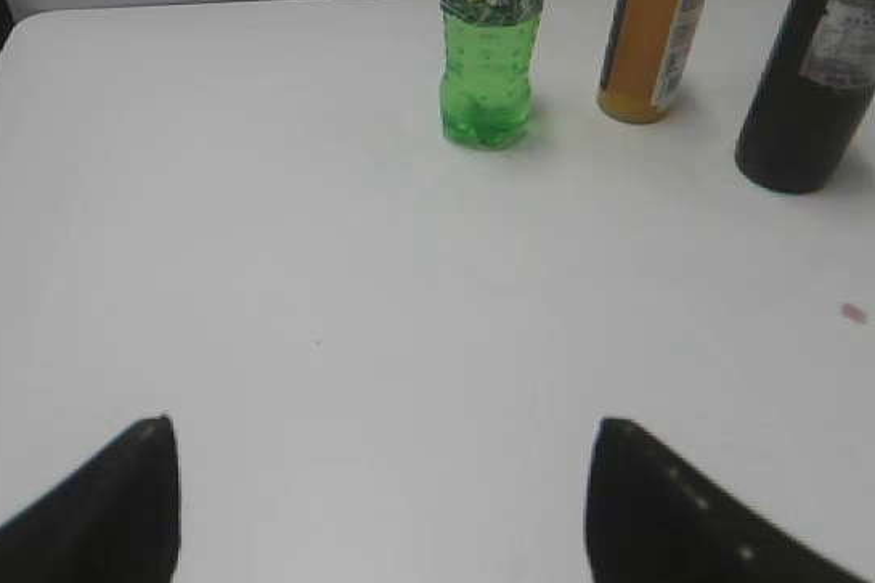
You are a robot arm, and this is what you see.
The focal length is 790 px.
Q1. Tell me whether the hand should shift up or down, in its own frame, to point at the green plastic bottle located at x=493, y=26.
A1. up

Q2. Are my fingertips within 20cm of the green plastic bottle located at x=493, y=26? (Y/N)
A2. N

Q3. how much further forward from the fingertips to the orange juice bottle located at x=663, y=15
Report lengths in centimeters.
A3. 40cm

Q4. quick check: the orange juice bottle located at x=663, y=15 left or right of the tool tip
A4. right

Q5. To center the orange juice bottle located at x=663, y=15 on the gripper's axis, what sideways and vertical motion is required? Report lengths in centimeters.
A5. right 18cm; up 5cm

